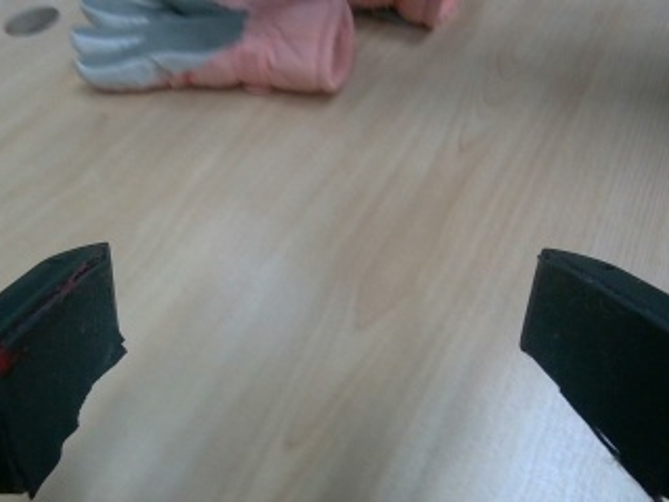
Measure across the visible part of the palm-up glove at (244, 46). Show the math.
Actual size ~ 19.7 cm
Edges: (76, 46), (352, 46)
Apparent size = 352 - 76 = 276 px
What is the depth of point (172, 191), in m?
0.264
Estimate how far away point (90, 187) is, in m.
0.273
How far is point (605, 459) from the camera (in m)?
0.165
